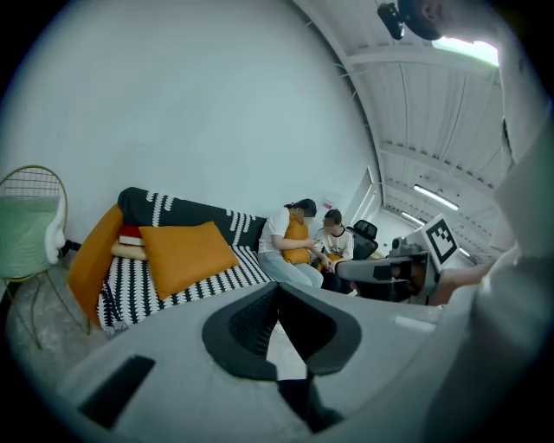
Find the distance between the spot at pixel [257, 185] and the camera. About 1.193 m
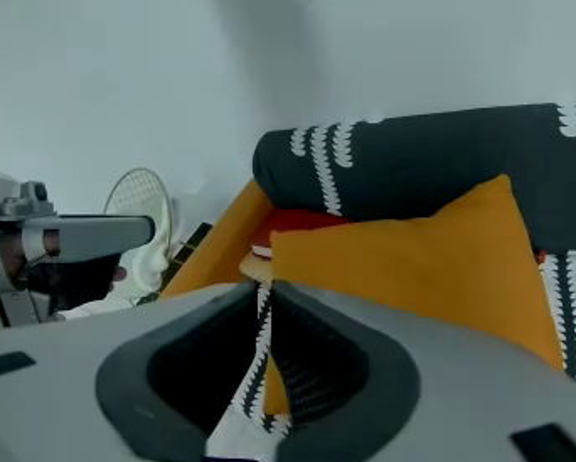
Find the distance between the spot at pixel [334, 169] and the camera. About 0.635 m
